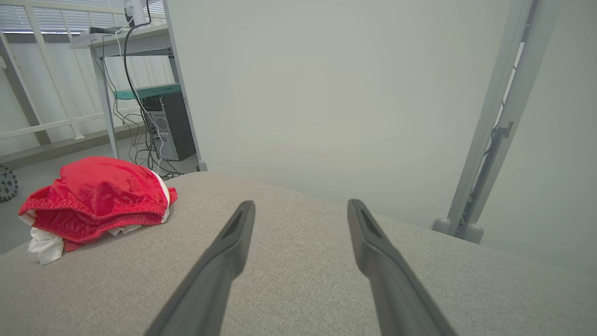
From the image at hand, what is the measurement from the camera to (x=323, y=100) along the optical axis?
2.122 ft

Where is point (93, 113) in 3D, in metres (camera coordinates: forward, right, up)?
(2.094, -1.917, 0.691)

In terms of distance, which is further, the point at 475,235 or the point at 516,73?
the point at 475,235

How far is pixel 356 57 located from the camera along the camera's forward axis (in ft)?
1.83

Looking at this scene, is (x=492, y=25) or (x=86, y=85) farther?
(x=86, y=85)

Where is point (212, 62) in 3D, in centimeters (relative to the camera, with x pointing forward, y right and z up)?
(77.9, -29.3, 42.8)

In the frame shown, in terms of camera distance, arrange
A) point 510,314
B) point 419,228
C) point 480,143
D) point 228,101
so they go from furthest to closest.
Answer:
1. point 228,101
2. point 480,143
3. point 419,228
4. point 510,314

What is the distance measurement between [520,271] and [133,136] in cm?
297.8

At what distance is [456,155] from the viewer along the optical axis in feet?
1.76

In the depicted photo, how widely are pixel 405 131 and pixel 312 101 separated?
0.876 ft

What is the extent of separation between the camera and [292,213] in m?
0.42

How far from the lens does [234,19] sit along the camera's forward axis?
0.67m

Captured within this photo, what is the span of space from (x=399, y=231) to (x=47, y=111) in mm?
2836

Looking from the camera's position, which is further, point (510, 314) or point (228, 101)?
point (228, 101)

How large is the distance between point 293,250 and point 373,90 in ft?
1.50

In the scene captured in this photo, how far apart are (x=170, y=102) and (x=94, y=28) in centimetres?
53.3

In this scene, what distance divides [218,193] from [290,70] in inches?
16.31

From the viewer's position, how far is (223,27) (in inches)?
27.69

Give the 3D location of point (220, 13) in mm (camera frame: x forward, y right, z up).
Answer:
(686, -235, 531)

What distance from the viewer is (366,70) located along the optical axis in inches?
22.06

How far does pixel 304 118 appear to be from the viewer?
700mm

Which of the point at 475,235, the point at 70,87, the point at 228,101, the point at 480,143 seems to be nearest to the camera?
the point at 480,143

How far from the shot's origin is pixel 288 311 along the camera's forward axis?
0.24 meters
